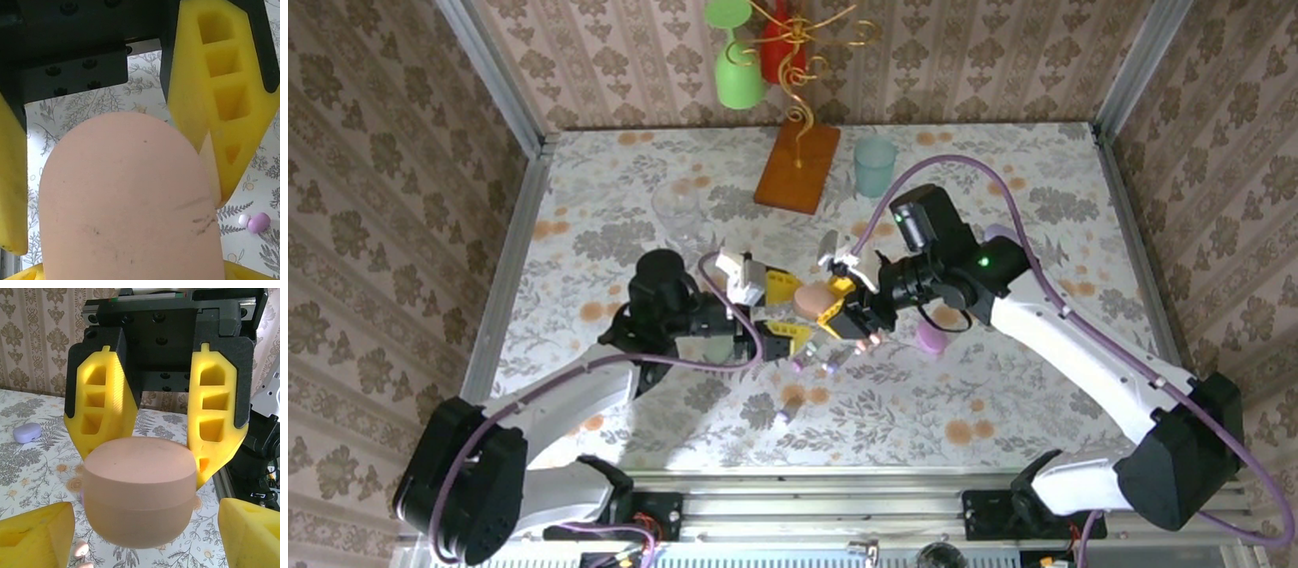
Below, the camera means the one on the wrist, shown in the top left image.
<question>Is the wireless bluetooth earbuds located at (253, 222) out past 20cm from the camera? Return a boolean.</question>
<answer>true</answer>
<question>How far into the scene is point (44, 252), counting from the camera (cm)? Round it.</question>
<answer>It's 7cm away.</answer>
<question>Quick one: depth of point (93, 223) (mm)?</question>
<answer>I'd estimate 72mm.</answer>
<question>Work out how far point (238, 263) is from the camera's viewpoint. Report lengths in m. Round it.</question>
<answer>About 0.30m from the camera.</answer>
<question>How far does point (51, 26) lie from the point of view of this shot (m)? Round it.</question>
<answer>Maybe 0.12m.</answer>
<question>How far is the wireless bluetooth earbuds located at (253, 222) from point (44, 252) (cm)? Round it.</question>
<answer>~27cm</answer>
